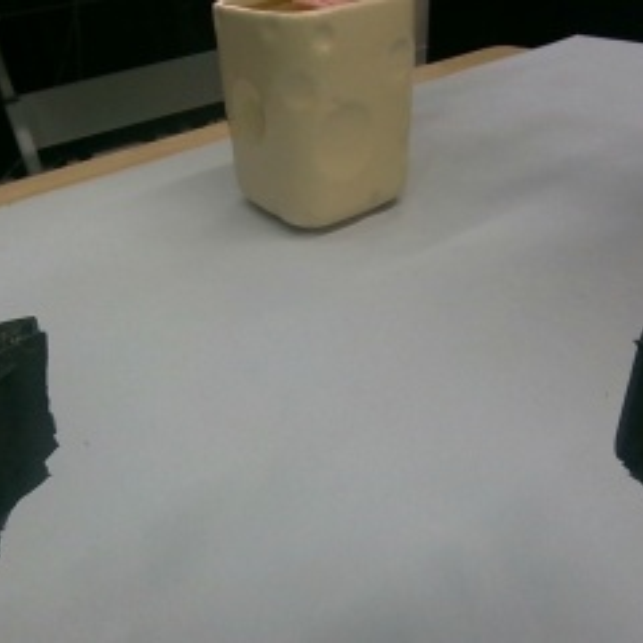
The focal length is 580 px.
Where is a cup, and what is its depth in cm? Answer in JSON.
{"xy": [314, 62], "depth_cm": 26.5}
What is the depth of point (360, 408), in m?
0.215
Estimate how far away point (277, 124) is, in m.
0.287
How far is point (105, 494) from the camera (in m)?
0.194
